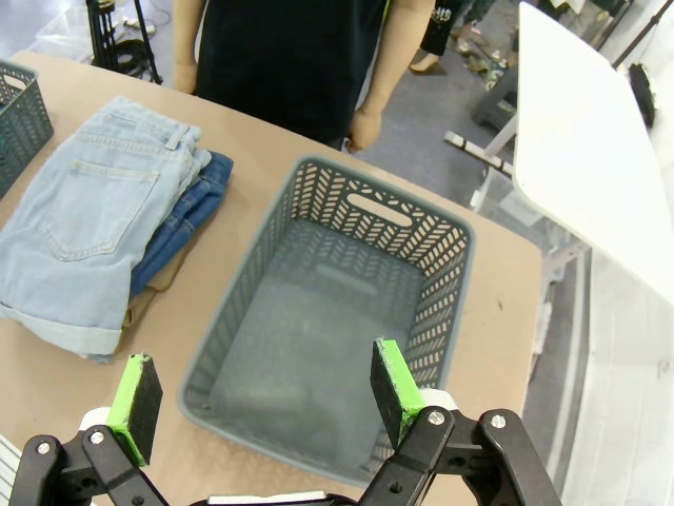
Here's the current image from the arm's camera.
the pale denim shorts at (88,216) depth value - 14 in
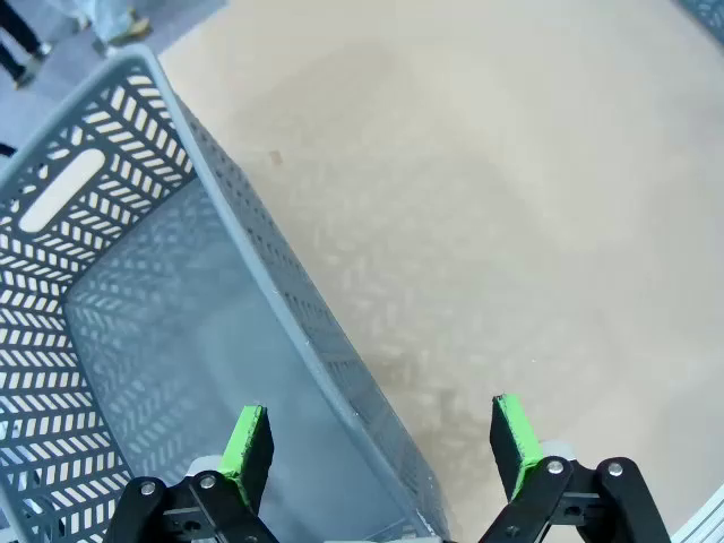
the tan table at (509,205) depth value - 10 in
